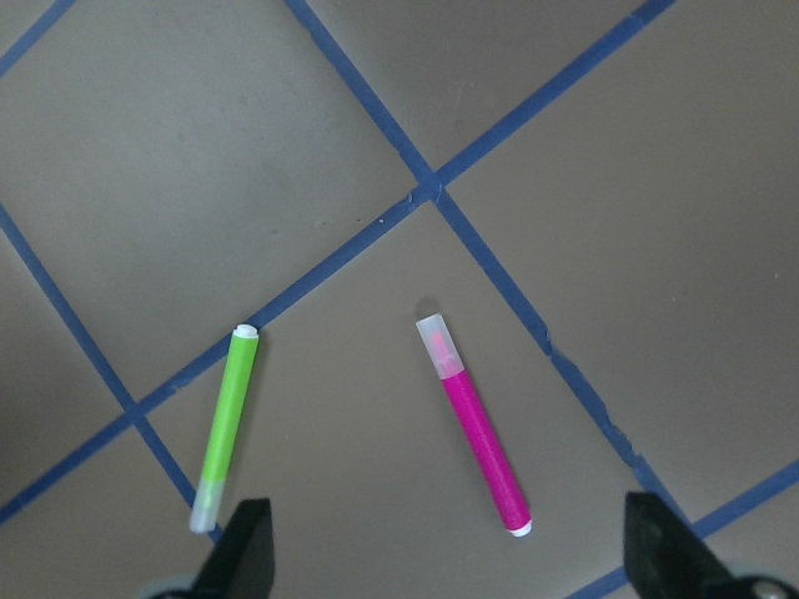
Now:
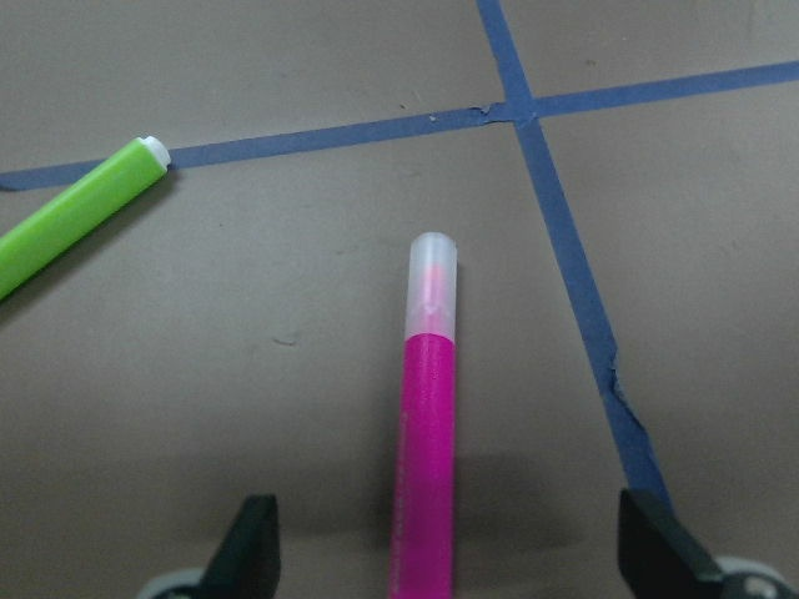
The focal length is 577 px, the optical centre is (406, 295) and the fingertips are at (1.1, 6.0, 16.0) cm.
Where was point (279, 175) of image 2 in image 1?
[318, 305]
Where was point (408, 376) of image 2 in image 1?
[453, 404]
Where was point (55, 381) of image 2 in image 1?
[293, 481]
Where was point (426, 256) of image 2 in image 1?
[427, 330]
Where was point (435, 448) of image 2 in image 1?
[483, 435]
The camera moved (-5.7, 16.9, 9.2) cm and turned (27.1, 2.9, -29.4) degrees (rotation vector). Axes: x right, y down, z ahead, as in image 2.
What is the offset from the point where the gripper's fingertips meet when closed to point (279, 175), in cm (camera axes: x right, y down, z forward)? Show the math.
Same point in image 1: (318, 305)
Lens distortion: small
Corrected for the turn = (318, 305) rotated by (-27.1, -2.9, 29.4) degrees = (210, 529)
Parallax in y = 529 - 175 = 354 px
Pixels from centre = 529 - 295 = 234 px
Depth = (focal length * move down - pixels from centre * move ahead) / parallax = (577 * 16.9 - 234 * 9.2) / 354 = (9751.3 - 2152.8) / 354 = 7598.5 / 354 = 21.5 cm
Right of the camera = (x - centre x) * depth / focal length = (279 - 406) * 21.5 / 577 = -4.7 cm
Down from the camera = (y - centre y) * depth / focal length = (175 - 295) * 21.5 / 577 = -4.5 cm
From the fingertips = (right, down, depth) - fingertips = (-4.7, -4.5, 21.5) - (1.1, 6.0, 16.0) = (-5.8, -10.5, 5.5) cm
Between the fingers? no
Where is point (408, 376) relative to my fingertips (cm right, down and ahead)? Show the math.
Same point in image 1: (453, 404)
Lens distortion: small
Corrected for the turn = (453, 404) rotated by (-27.1, -2.9, 29.4) degrees = (277, 732)
Parallax in y = 732 - 376 = 356 px
Pixels from centre = 732 - 295 = 437 px
Depth = (focal length * move down - pixels from centre * move ahead) / parallax = (577 * 16.9 - 437 * 9.2) / 356 = (9751.3 - 4020.4) / 356 = 5730.9 / 356 = 16.1 cm
Right of the camera = (x - centre x) * depth / focal length = (408 - 406) * 16.1 / 577 = 0.1 cm
Down from the camera = (y - centre y) * depth / focal length = (376 - 295) * 16.1 / 577 = 2.3 cm
From the fingertips = (right, down, depth) - fingertips = (0.1, 2.3, 16.1) - (1.1, 6.0, 16.0) = (-1.0, -3.7, 0.1) cm
Between the fingers? no
